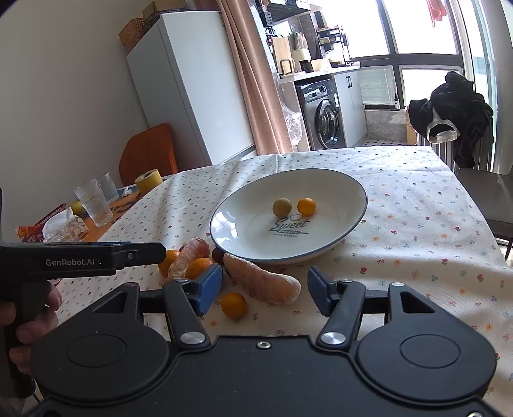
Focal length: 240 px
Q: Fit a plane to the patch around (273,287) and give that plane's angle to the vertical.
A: 17°
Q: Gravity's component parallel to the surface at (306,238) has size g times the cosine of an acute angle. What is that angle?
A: 88°
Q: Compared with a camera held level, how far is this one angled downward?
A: 29°
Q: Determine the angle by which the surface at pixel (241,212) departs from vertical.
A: 48°
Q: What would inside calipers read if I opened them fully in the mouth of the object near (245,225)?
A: 8 inches
